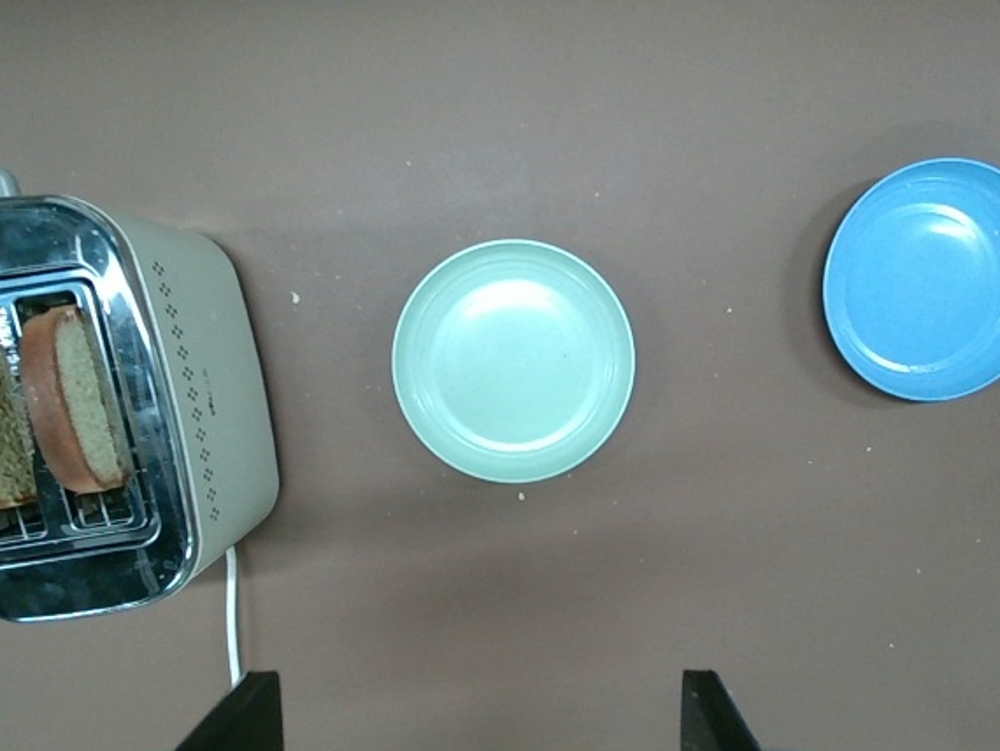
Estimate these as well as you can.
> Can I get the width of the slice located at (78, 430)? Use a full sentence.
The span of the slice located at (78, 430) from edge to edge is 1.8 in.
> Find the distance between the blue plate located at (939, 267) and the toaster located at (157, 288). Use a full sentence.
In the real scene, the blue plate located at (939, 267) and the toaster located at (157, 288) are separated by 23.5 in, point to point.
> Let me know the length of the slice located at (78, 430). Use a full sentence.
Along its longest axis, the slice located at (78, 430) measures 3.8 in.
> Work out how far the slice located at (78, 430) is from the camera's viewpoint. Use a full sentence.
From the look of it, the slice located at (78, 430) is 14.1 in from the camera.
